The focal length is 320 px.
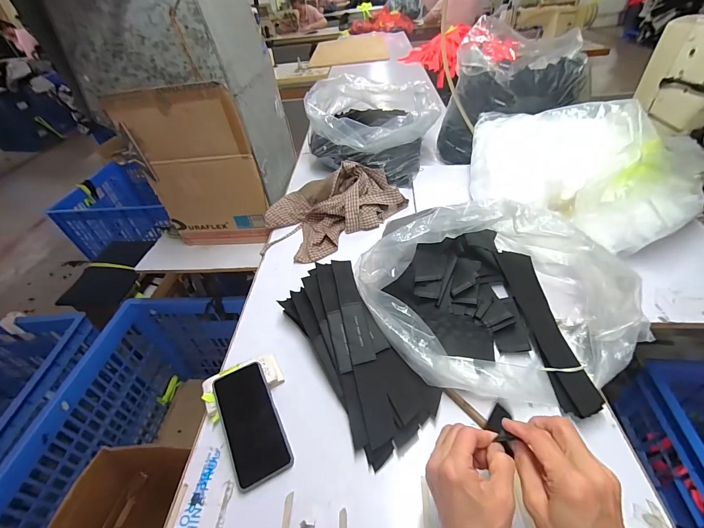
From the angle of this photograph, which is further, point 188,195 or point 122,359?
point 122,359

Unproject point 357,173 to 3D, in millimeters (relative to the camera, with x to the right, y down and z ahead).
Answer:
(14, -241, 863)

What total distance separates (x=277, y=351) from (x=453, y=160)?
2.579 feet

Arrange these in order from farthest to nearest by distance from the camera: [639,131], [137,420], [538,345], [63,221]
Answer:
[63,221], [137,420], [639,131], [538,345]

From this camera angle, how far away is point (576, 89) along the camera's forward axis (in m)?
0.831

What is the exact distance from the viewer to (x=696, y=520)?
26.48 inches

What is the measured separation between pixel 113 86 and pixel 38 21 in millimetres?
151

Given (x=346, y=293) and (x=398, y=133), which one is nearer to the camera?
(x=346, y=293)

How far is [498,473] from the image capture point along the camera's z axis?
28.3 centimetres

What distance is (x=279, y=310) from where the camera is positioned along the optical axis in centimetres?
66.6

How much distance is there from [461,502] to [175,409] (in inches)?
50.77

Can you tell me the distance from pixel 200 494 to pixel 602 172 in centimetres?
83.7

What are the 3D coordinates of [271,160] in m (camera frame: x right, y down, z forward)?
(-0.230, -0.297, 0.927)

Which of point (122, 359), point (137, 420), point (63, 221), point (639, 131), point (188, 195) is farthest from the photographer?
point (63, 221)

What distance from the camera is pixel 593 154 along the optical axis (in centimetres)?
61.4

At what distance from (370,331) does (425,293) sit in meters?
0.127

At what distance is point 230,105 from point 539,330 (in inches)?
29.63

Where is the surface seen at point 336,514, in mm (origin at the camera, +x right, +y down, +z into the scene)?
(-20, 316, 410)

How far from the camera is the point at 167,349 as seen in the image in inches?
49.44

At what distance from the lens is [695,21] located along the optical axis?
827 mm

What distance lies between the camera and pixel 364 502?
419 mm

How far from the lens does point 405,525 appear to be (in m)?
0.401
